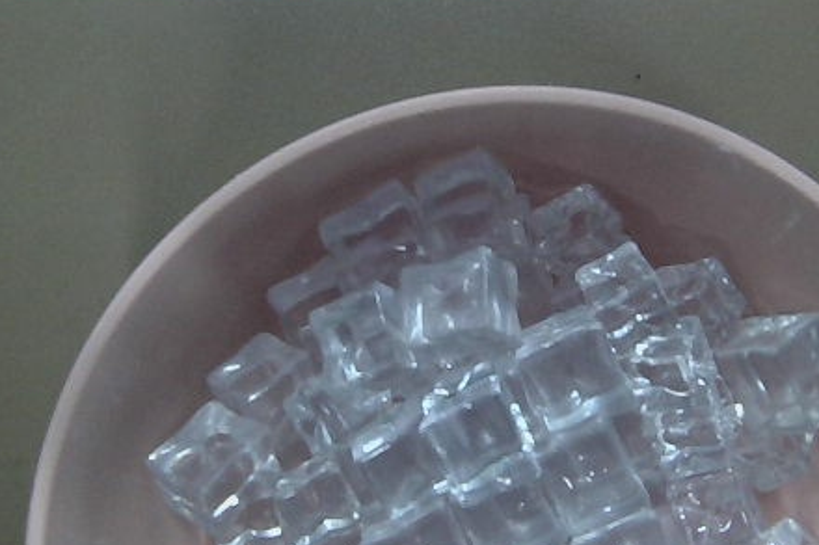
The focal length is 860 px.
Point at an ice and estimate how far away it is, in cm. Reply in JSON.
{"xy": [790, 376], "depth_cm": 20.8}
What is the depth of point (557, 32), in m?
0.271
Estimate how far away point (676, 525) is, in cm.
22.1
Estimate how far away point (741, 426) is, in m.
0.219
